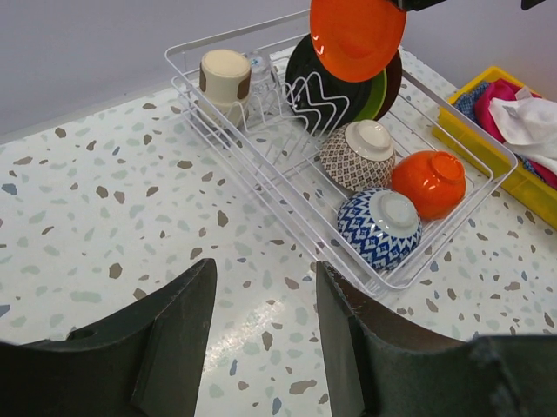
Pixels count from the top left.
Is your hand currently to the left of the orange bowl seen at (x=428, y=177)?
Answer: yes
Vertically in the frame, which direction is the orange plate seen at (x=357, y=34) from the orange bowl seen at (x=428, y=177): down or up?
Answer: up
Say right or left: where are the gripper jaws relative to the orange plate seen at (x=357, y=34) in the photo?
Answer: left
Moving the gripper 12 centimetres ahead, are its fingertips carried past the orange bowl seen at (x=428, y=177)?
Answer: no
